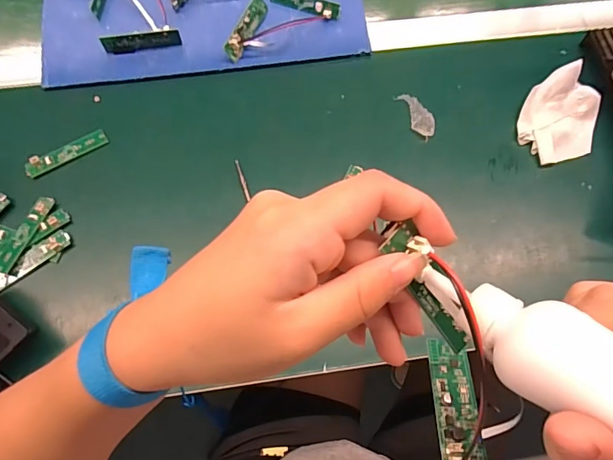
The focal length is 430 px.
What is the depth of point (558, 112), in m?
0.438
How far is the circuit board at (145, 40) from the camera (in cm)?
47.1
